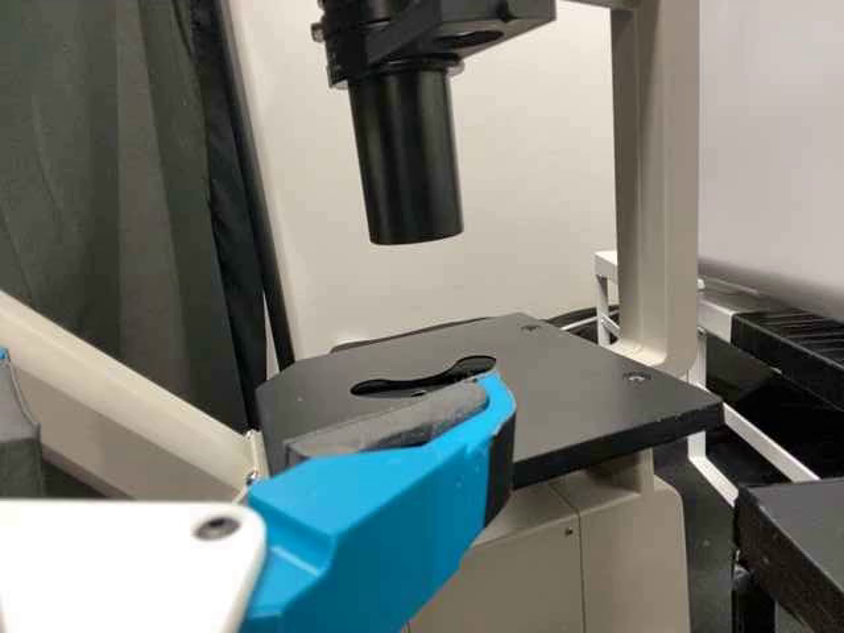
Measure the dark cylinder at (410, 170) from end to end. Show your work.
Actual size: about 6.9 cm
Endpoints: (396, 70), (420, 241)
Size in the image = sqrt((420 - 396)^2 + (241 - 70)^2) = 173 px
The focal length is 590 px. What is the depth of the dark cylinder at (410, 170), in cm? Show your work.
Depth = focal length * actual size / size in the image = 590 * 6.9 / 173 = 23.5 cm
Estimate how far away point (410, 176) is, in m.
0.247
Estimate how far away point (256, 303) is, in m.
0.962
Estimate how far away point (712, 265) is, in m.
0.436
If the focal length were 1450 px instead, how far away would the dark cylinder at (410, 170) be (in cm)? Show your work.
Depth = focal length * actual size / size in the image = 1450 * 6.9 / 173 = 57.8 cm
